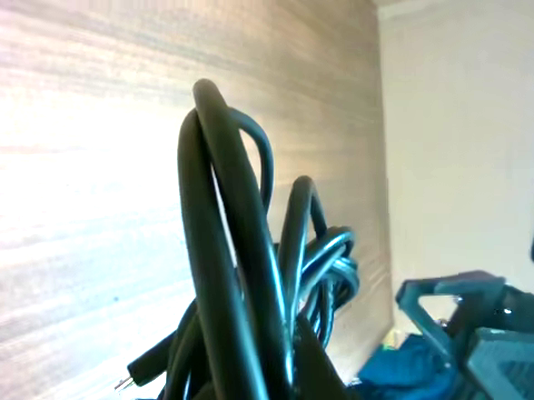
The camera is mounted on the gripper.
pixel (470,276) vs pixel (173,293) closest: pixel (470,276)
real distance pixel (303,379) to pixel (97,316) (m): 0.299
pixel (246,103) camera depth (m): 0.462
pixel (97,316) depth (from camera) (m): 0.310
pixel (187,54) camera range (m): 0.388
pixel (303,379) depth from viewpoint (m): 0.060
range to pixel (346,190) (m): 0.689
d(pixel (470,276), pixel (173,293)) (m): 0.272
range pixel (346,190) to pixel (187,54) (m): 0.408
